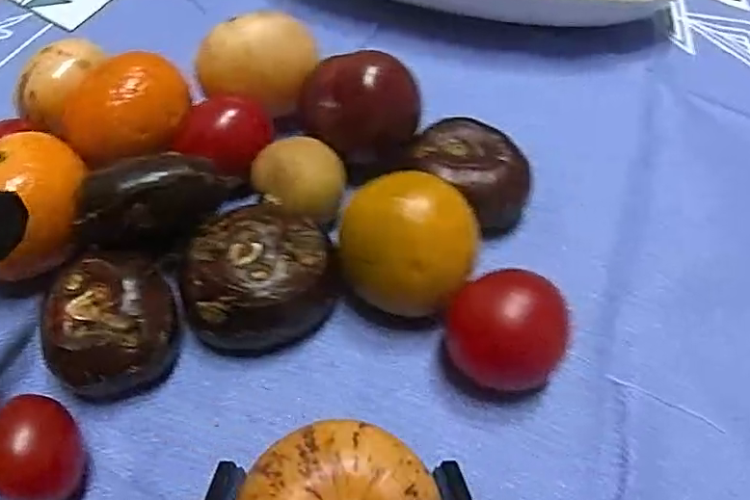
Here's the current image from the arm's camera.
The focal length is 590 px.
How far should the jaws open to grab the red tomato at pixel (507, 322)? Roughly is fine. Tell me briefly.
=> 3 centimetres, roughly.
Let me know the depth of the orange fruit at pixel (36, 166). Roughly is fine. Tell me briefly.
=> Estimated at 15 centimetres.
